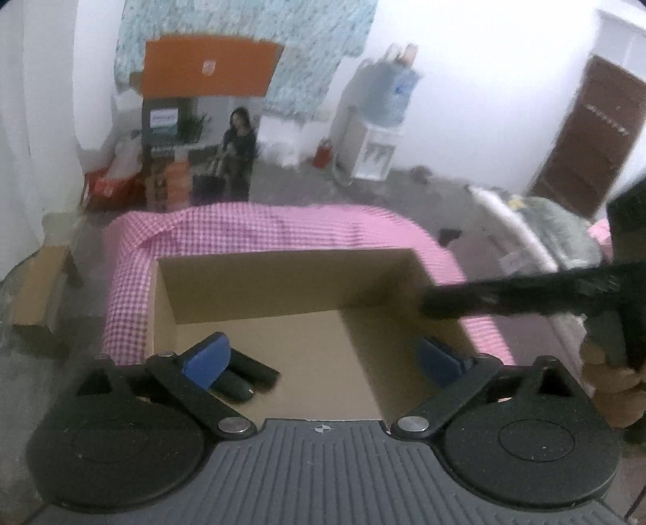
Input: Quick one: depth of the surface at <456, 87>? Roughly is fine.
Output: 168 cm
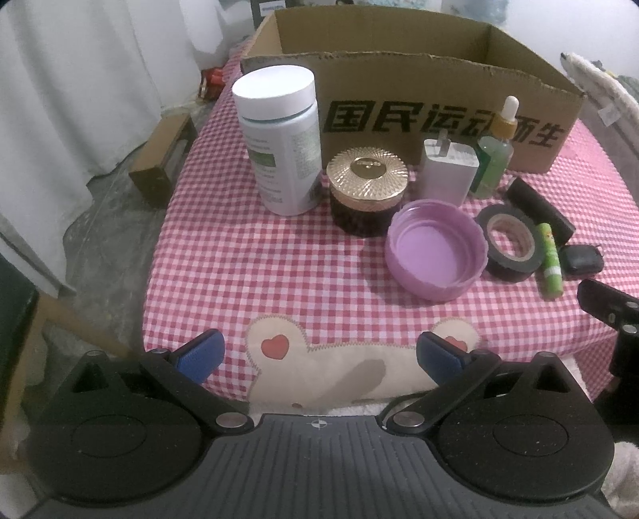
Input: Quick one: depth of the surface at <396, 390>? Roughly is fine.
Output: 19 cm
